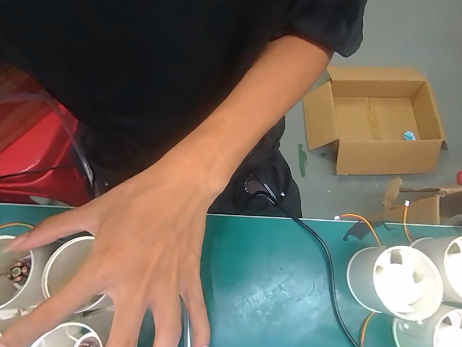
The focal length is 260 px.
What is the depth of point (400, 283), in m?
0.194
